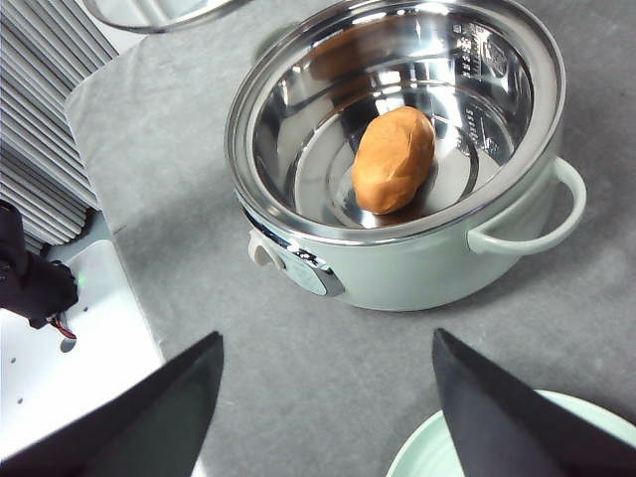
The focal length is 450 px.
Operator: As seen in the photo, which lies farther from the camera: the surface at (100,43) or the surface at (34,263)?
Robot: The surface at (100,43)
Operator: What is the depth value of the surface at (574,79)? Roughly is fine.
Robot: Approximately 44cm
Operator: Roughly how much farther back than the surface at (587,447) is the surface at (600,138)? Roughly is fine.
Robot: Approximately 33cm
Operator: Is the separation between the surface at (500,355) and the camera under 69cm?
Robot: Yes
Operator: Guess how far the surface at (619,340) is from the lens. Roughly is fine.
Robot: Approximately 32cm
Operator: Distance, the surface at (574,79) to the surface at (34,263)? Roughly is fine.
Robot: Approximately 57cm
